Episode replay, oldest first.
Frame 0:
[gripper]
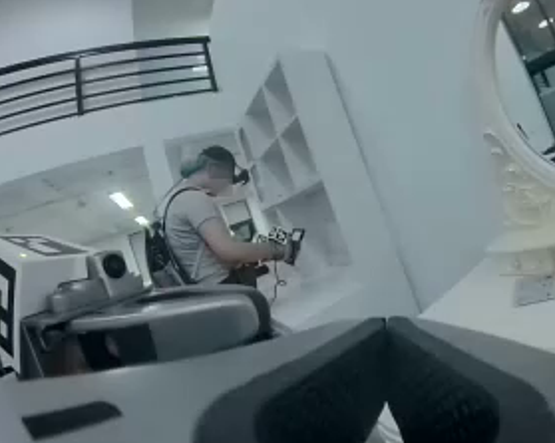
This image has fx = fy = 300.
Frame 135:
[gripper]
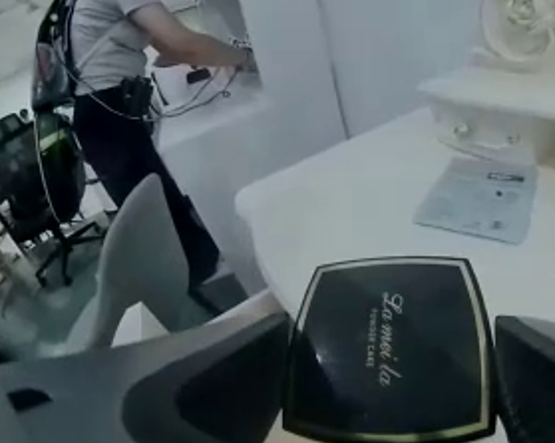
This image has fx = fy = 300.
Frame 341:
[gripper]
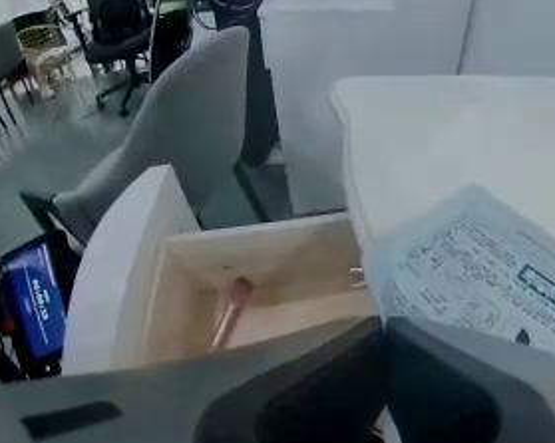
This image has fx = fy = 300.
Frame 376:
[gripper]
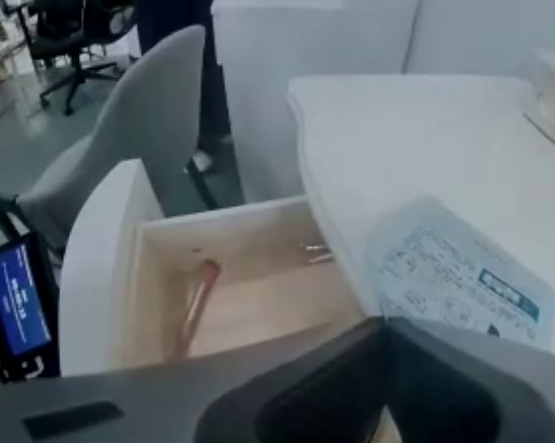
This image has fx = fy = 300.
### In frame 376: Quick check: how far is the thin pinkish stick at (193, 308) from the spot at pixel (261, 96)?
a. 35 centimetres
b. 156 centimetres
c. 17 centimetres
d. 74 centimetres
d

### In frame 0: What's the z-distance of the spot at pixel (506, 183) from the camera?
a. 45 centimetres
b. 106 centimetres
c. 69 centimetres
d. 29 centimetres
c

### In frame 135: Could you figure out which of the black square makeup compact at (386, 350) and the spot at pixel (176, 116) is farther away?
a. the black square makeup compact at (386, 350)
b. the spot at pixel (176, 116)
b

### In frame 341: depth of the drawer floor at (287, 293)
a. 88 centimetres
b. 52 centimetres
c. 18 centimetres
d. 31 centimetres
d

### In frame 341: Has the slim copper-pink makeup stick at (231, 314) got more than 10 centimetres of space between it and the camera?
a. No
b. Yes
b

